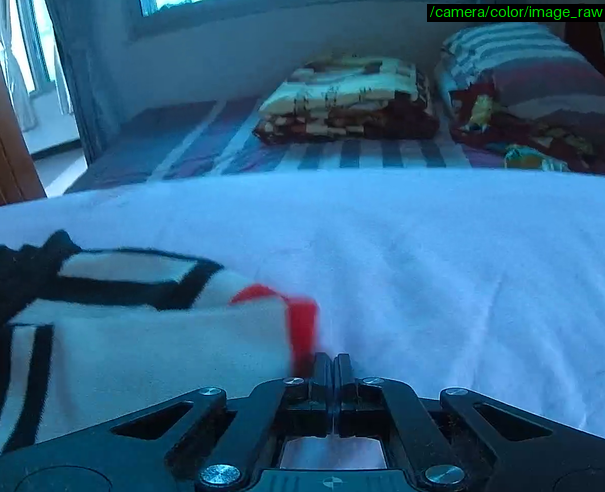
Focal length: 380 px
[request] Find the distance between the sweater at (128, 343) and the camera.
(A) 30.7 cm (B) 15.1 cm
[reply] B
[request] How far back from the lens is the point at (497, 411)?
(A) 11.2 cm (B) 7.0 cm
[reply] B
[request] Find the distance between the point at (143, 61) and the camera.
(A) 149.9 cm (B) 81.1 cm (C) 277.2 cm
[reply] A
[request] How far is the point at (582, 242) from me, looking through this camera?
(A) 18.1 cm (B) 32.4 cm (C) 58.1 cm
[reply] A
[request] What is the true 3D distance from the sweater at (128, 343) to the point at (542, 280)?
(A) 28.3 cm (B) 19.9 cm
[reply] B
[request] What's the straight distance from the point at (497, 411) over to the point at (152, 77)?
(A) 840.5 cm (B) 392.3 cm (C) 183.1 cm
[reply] C
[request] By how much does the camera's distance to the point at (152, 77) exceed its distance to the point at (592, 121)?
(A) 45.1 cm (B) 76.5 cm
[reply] B
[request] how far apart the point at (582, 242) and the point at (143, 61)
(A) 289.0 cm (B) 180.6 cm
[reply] B
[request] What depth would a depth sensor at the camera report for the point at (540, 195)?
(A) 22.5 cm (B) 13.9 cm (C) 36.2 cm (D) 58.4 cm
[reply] A
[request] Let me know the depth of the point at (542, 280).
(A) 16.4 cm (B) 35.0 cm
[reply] A
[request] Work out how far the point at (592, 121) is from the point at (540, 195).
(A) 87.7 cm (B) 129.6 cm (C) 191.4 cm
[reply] A
